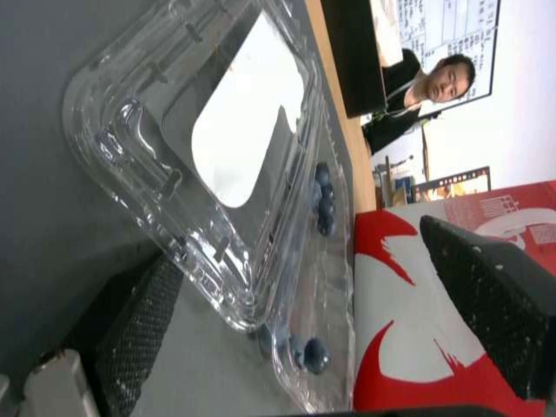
Question: What depth does the camera see the surface at (91, 171) at? Spell it out.
Answer: eighty-eight millimetres

Question: Is the surface at (542, 187) in excess of 260 millimetres from the lens?
Answer: yes

Question: For this image, is the camera closer to the surface at (85, 260) or not, when compared with the surface at (445, 259)?
Answer: yes

Question: From the camera's viewpoint, is the surface at (485, 79) closer in than the surface at (499, 227)?
Answer: no

Question: Let me know whether the surface at (398, 338) is farther from the camera than 230 millimetres.
Answer: yes

